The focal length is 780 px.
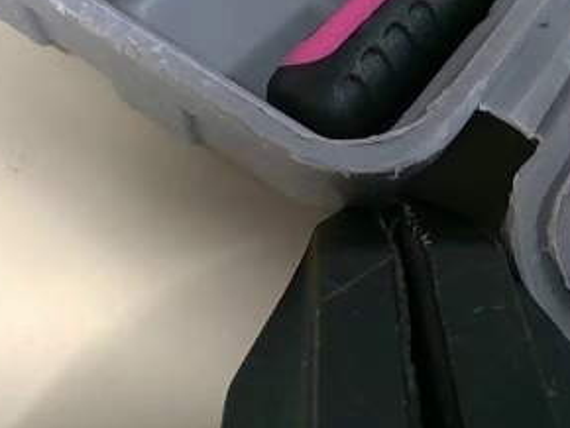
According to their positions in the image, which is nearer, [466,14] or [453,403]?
[453,403]

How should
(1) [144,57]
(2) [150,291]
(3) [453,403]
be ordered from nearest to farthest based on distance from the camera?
1. (3) [453,403]
2. (1) [144,57]
3. (2) [150,291]

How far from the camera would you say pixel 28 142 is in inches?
4.21

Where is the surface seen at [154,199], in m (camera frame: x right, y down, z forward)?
(-0.018, -0.002, 0.105)

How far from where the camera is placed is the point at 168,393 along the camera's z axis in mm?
98

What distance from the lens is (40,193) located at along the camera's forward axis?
4.16 inches

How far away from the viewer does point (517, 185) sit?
2.98 inches

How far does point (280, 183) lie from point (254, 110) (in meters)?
0.012

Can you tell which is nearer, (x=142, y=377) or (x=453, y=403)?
(x=453, y=403)

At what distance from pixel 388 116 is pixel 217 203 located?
29 millimetres

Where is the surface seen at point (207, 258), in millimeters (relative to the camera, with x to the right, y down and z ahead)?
(-10, 6, 103)

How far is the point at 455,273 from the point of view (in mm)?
74

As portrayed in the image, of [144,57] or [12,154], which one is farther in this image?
[12,154]

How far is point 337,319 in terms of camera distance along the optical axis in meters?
0.068

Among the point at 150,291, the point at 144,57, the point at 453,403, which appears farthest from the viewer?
the point at 150,291

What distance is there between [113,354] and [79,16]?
4.2 centimetres

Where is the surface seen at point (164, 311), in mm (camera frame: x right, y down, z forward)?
(-15, 12, 101)

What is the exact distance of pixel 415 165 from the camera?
0.079m

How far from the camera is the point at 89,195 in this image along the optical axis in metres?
0.105

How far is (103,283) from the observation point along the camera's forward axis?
10.2cm
